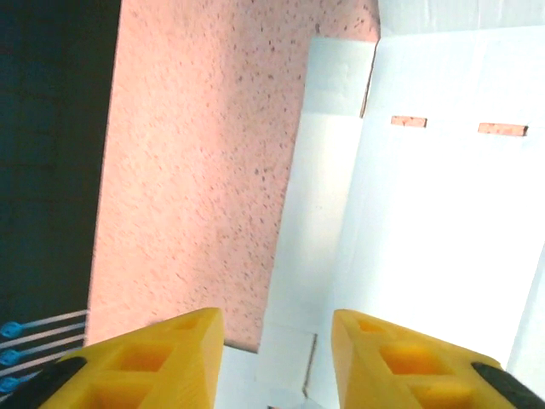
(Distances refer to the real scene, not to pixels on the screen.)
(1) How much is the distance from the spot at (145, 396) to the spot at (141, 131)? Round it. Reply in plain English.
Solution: Going straight from the spot at (145, 396) to the spot at (141, 131) covers 35 cm.
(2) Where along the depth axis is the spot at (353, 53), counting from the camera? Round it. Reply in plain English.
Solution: From the look of it, the spot at (353, 53) is 21 cm from the camera.
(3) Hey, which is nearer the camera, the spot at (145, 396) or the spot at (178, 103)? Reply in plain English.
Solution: Of the spot at (145, 396) and the spot at (178, 103), the one in front from the camera's view is the spot at (145, 396).
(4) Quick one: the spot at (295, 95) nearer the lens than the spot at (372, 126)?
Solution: No.
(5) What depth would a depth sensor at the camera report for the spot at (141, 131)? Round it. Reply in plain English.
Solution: The scene depth at the spot at (141, 131) is 36 cm.
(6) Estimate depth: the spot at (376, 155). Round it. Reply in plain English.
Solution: The camera sees the spot at (376, 155) at a depth of 20 cm.
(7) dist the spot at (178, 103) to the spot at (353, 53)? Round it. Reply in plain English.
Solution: distance from the spot at (178, 103) to the spot at (353, 53) is roughly 18 cm
